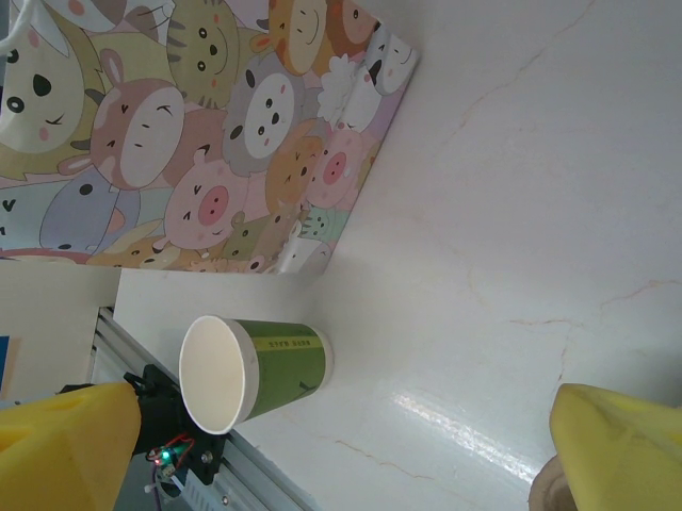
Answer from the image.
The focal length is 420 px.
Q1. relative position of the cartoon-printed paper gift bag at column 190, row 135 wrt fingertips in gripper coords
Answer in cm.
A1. 8.3 left, 2.9 up, 15.9 forward

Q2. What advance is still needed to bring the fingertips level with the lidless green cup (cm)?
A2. 15.3

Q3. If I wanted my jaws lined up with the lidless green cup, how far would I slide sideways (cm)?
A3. 6.7 left

